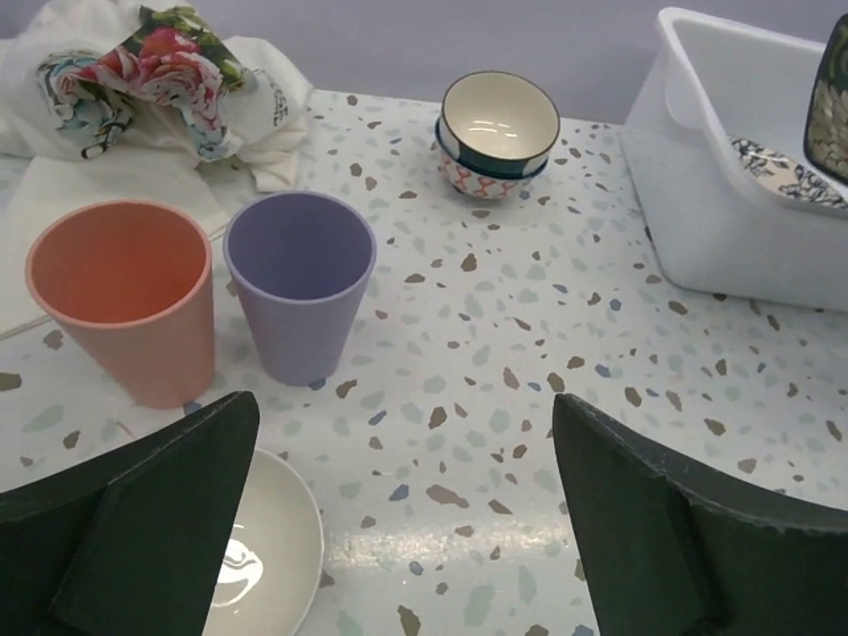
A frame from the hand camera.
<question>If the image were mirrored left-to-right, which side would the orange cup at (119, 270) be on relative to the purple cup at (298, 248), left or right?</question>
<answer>right</answer>
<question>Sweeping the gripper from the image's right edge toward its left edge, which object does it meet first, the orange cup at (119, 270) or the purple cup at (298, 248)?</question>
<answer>the purple cup</answer>
